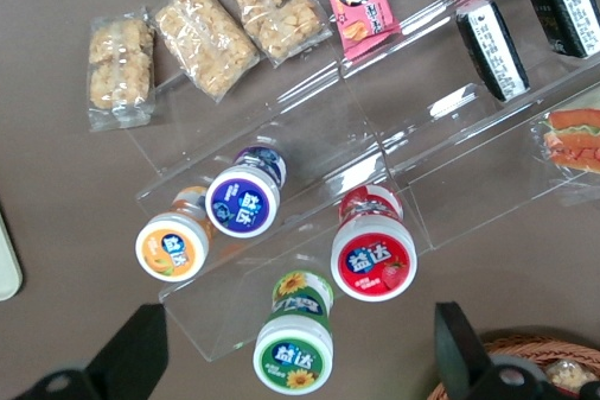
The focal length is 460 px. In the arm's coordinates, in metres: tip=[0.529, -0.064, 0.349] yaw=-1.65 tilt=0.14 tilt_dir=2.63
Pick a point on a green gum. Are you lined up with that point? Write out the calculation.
Green gum: pixel (294, 345)
Going straight down, the gripper lands at: (345, 115)
Error right in the picture ≈ -0.026 m
Error up in the picture ≈ -0.114 m
Picture right, in the arm's axes = (cos(yaw), sin(yaw)) = (cos(-1.65), sin(-1.65)) = (-0.079, -0.997)
Picture up, in the arm's axes = (-sin(yaw), cos(yaw)) = (0.997, -0.079)
Move = error right × picture right + error up × picture up = -0.026 × (-0.079, -0.997) + (-0.114) × (0.997, -0.079) = (-0.112, 0.035) m
Goal = tip + move = (0.529, -0.064) + (-0.112, 0.035) = (0.417, -0.029) m
Distance to move = √((-0.112)² + 0.035²) = 0.117 m
Lined up (within 0.02 m)? 0.117 ≥ 0.02, so no
